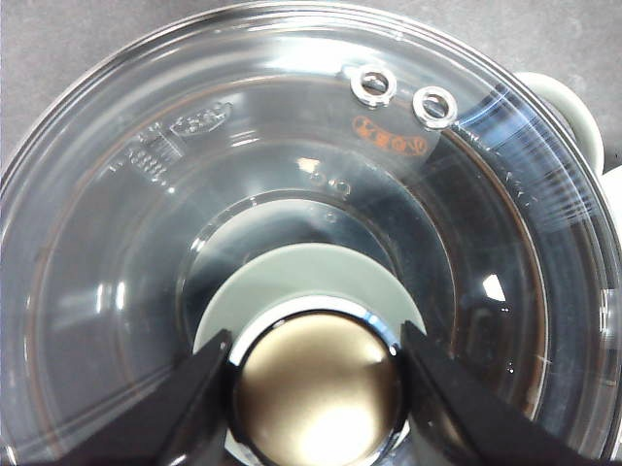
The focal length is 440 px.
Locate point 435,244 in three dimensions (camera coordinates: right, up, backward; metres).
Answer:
(0.067, -0.007, -0.263)

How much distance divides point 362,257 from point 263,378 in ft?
0.17

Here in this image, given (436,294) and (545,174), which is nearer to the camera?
(545,174)

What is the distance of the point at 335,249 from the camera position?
13.4 centimetres

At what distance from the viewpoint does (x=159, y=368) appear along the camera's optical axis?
9.73 inches

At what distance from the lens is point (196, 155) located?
0.21m

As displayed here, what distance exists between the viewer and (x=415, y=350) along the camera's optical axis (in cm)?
10.8

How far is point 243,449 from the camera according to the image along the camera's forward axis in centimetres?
10.6

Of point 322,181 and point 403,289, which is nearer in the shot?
point 403,289

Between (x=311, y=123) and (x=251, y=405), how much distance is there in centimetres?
12.3

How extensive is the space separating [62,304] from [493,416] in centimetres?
17.9

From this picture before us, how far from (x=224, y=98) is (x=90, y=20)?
0.19 metres

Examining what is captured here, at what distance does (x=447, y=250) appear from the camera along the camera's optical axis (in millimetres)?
257

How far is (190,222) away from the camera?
25.1 cm

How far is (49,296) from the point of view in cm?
18.2

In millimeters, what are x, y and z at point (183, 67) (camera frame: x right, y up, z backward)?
(-52, 61, -164)

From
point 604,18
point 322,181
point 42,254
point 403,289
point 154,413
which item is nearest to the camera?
point 154,413

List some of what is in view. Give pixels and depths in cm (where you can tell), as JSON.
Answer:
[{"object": "lid knob", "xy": [319, 383], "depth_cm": 10.5}, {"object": "glass lid", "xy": [291, 165]}]
